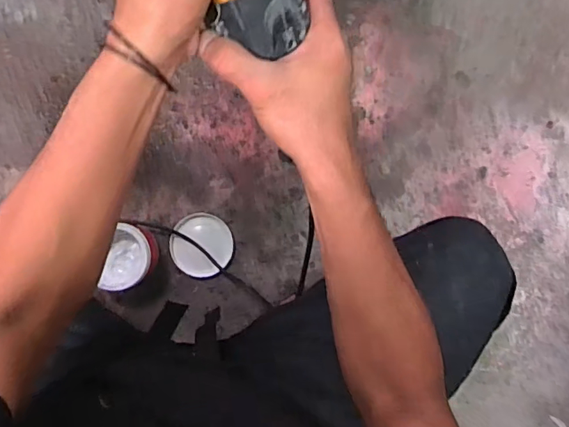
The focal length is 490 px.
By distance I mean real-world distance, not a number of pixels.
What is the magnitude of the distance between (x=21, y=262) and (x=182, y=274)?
0.521 meters

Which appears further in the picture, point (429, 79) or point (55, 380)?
point (429, 79)

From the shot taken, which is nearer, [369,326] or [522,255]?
[369,326]

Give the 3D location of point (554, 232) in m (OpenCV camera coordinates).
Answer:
(0.483, 0.035, 0.867)

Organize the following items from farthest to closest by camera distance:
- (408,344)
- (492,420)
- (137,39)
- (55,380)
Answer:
(492,420), (55,380), (408,344), (137,39)

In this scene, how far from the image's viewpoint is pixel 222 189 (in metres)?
0.861

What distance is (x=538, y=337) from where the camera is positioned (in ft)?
2.832

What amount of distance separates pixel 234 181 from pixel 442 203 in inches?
14.71

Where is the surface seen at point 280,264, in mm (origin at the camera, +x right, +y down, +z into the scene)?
(-6, 90, 860)

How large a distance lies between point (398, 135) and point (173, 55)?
603mm

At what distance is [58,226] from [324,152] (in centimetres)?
19.7

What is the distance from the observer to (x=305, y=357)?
49.9cm

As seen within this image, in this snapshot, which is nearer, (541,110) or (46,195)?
(46,195)

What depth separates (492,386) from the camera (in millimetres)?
854

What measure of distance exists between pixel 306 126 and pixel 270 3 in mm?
90

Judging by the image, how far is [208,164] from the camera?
861 mm

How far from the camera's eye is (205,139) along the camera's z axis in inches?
33.90

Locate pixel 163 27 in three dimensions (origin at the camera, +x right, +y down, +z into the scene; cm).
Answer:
(-7.7, -11.9, 31.1)

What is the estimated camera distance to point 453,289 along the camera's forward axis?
467 millimetres

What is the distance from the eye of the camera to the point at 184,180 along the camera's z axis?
2.817ft

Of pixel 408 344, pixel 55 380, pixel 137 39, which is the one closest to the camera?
pixel 137 39

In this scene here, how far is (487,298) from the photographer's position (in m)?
0.479

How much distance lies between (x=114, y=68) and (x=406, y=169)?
64.3 cm
